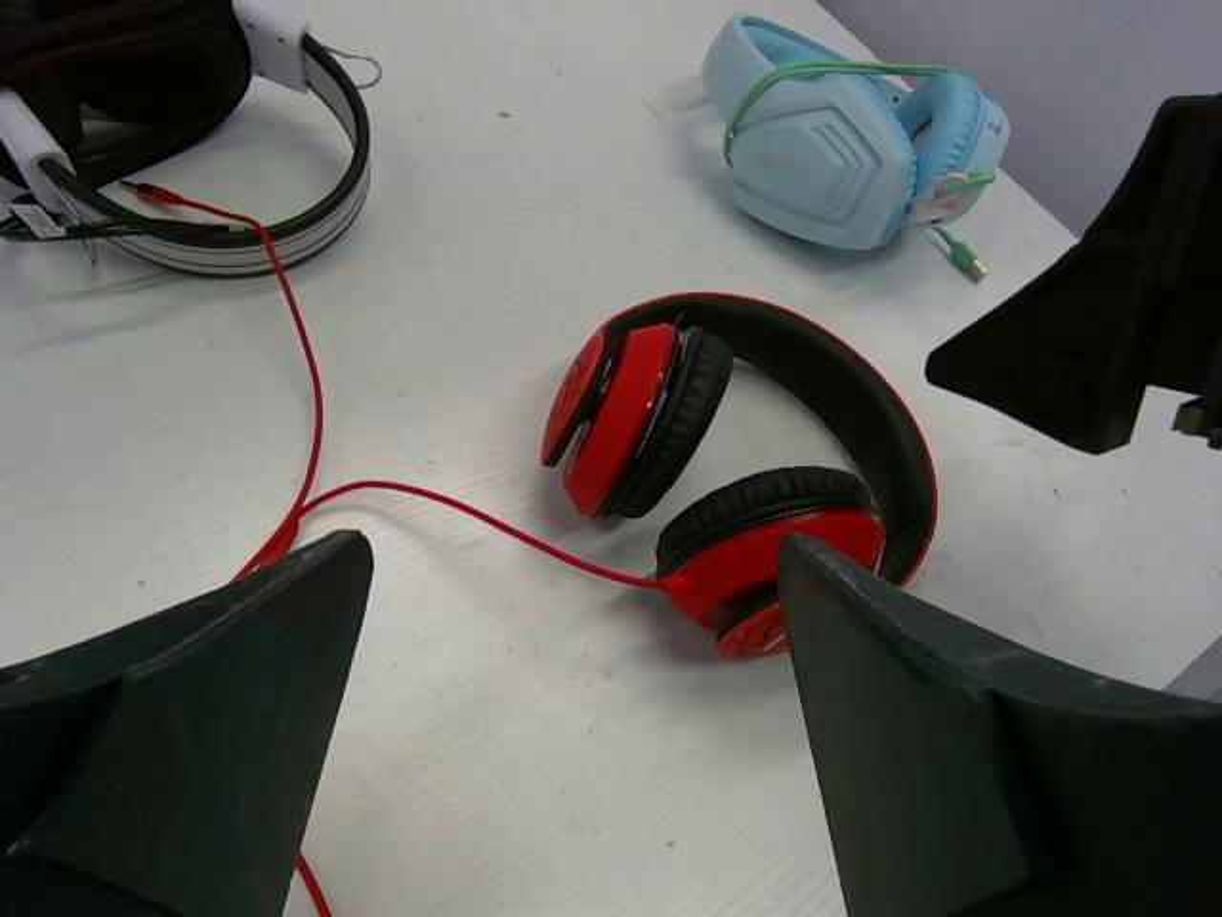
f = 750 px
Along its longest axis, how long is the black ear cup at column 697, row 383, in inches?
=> Looks like 3.1 inches.
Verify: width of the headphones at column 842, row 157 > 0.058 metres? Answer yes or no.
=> Yes
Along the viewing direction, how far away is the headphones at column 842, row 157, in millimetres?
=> Roughly 424 millimetres from the viewpoint.
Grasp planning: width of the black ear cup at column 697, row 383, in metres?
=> Around 0.019 metres across.
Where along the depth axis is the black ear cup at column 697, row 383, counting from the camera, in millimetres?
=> 283 millimetres, roughly.
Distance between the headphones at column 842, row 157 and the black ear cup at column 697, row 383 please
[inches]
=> Best guess: 8.9 inches.
